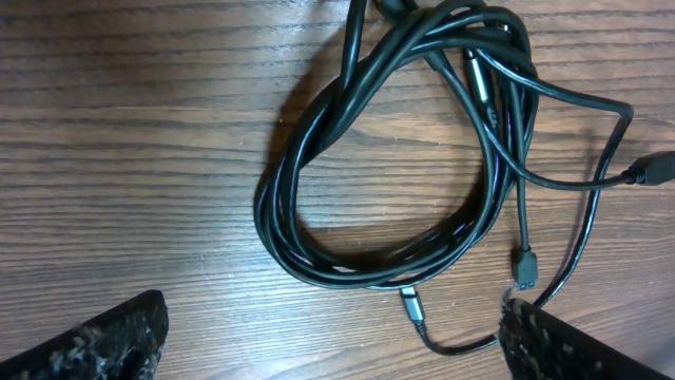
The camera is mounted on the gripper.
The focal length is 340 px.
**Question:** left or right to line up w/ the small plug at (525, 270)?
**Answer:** Right.

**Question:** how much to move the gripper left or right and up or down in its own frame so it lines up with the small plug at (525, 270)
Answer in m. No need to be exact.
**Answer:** 0.12 meters right and 0.07 meters down.

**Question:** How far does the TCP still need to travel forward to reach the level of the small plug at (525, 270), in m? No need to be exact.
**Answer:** About 0.11 meters.

